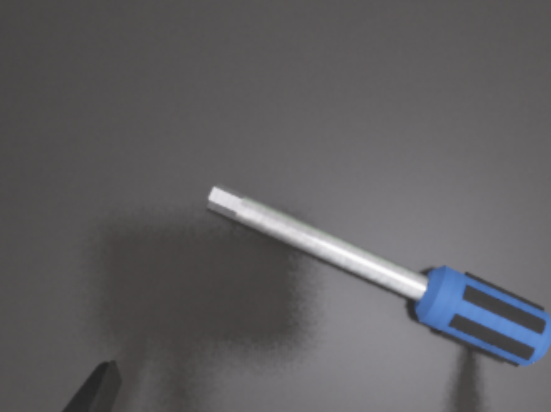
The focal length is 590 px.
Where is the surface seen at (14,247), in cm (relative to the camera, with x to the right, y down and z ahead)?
(-9.0, 1.3, 19.1)

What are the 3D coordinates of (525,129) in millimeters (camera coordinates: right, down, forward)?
(84, -27, 188)

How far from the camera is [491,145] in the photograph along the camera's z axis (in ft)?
0.616

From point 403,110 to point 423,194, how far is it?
0.094 ft

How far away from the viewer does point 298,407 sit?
0.177 meters

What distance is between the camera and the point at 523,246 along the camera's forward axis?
0.596ft

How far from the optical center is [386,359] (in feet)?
0.585

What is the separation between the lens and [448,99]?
19.1cm

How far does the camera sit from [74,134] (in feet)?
0.645

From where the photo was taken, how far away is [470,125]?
0.189 metres

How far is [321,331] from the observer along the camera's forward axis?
0.593 ft

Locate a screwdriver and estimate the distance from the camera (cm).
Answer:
(436, 294), 16.2 cm
